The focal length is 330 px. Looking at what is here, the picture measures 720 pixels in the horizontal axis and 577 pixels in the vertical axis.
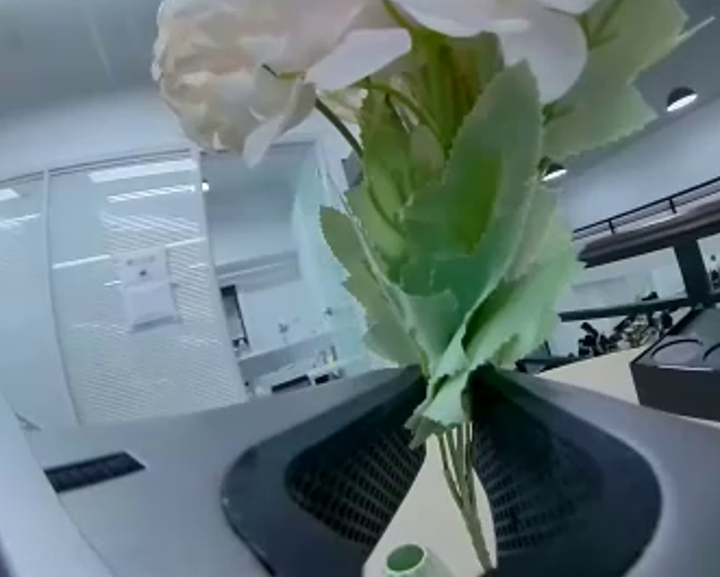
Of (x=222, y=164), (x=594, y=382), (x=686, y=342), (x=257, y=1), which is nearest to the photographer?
(x=257, y=1)

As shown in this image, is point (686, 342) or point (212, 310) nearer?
point (686, 342)

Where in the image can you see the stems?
(457, 475)

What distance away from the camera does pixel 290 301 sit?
13.267ft

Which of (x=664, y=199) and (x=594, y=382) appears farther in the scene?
(x=664, y=199)

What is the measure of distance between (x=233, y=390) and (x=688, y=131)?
6.604 meters

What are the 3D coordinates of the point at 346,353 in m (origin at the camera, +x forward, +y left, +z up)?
(3.073, 0.122, -0.580)

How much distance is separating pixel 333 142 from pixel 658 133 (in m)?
5.331

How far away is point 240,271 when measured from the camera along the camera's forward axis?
3.933 m

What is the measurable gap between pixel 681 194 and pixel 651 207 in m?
0.631

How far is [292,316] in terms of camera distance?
404.8 cm

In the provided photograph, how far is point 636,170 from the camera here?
4.139 metres

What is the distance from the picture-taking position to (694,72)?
2.364m

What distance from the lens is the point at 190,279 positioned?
219.8 cm

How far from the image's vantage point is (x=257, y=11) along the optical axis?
0.085 m

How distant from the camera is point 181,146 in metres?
2.181

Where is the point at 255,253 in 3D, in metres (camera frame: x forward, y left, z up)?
(3.652, 1.132, 0.345)

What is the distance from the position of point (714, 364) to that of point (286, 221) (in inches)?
148.21
